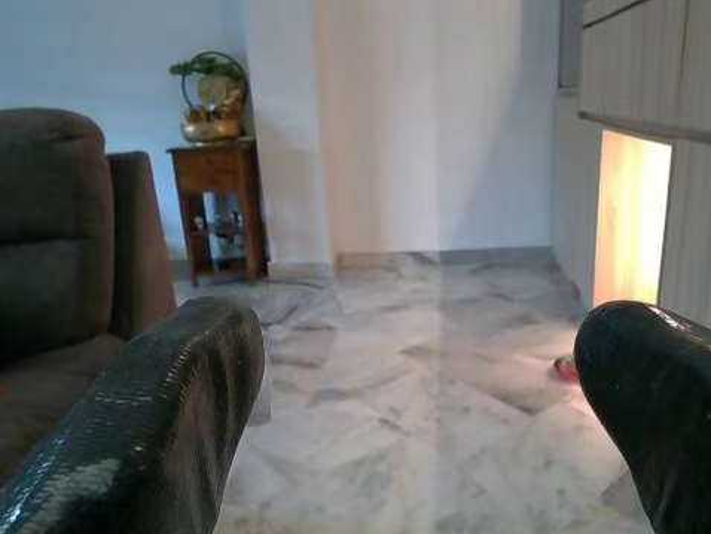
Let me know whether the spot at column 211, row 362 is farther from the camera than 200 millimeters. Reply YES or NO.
NO
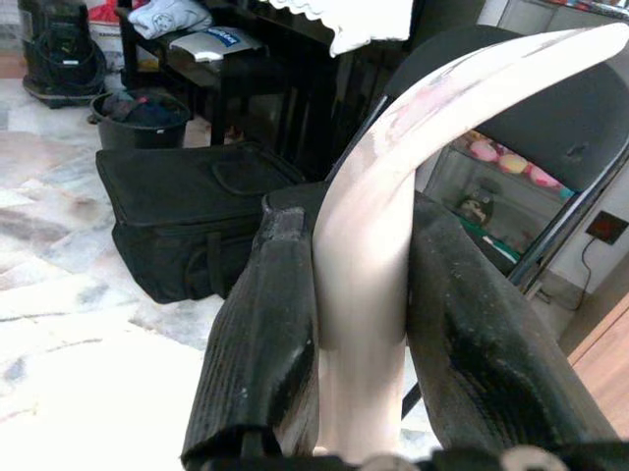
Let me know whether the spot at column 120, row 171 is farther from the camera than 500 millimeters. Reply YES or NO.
YES
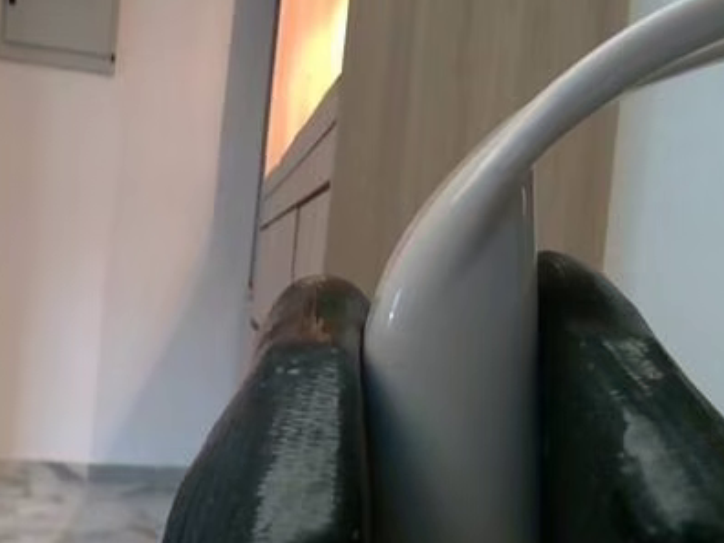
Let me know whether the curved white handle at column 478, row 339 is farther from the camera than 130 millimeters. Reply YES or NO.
NO
